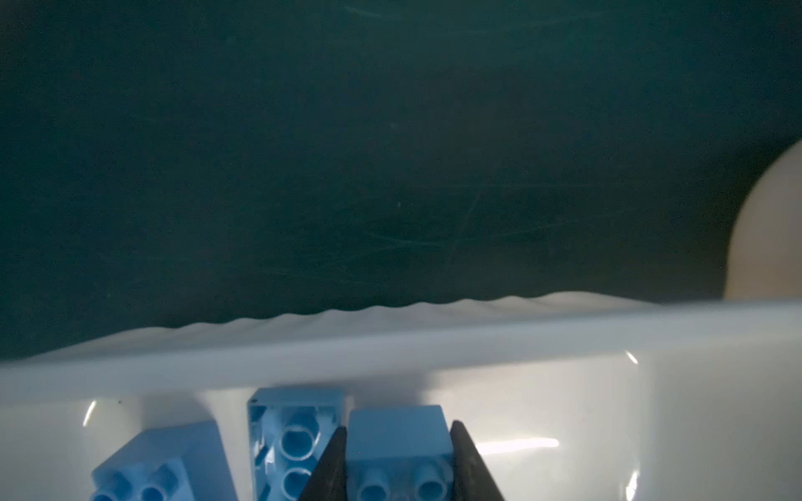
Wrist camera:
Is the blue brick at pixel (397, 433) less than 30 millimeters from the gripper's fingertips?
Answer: Yes.
